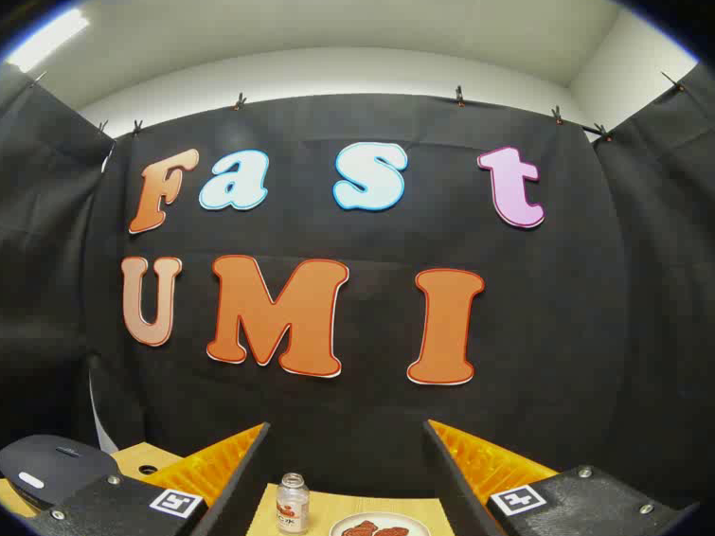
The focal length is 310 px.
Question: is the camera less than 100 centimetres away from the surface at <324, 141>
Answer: yes

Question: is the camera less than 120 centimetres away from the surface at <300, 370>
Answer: yes

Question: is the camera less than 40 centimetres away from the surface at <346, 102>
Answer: no

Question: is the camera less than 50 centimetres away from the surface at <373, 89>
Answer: no

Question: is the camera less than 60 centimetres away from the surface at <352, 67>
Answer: no

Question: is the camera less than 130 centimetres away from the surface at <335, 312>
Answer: yes

